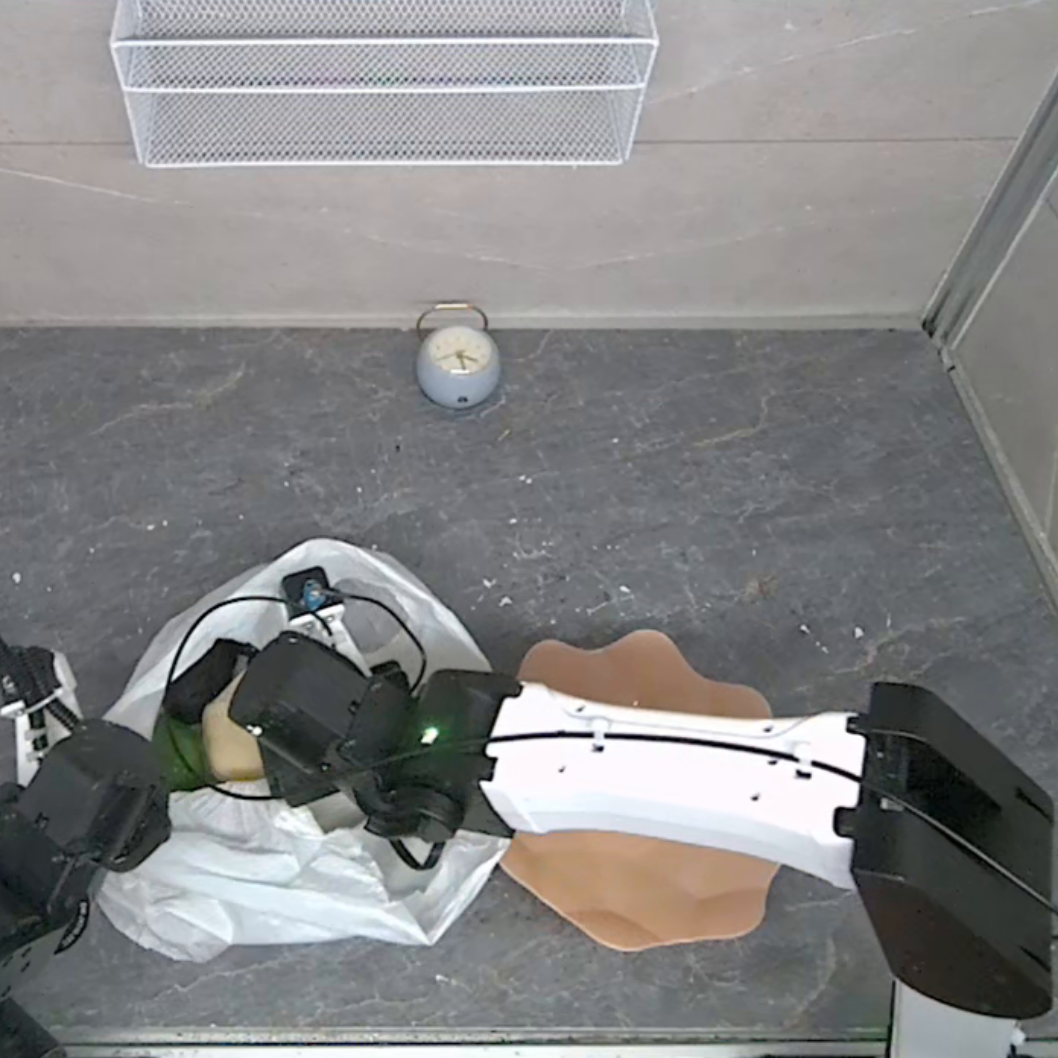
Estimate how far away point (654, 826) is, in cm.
53.4
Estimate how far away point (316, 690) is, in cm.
61.4
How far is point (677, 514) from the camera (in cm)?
107.6
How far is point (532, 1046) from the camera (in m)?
0.785
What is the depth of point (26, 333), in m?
1.228
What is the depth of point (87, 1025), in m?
0.794
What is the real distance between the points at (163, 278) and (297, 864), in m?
0.691
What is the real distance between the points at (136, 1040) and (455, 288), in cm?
78.0
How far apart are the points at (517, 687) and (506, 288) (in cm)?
70.8
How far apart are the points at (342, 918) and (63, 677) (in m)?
0.234
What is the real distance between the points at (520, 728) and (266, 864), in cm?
23.8
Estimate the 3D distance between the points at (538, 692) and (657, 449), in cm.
59.5
